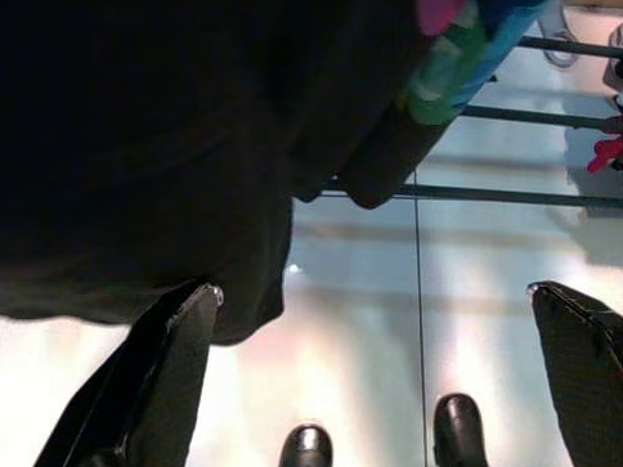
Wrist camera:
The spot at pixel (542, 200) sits 74.7cm from the camera.
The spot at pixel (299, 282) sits 70.8cm from the camera.
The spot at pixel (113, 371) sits 7.9cm from the camera.
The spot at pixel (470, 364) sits 71.8cm from the camera.
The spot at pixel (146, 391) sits 7.7cm from the camera.
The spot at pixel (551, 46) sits 77.8cm from the camera.
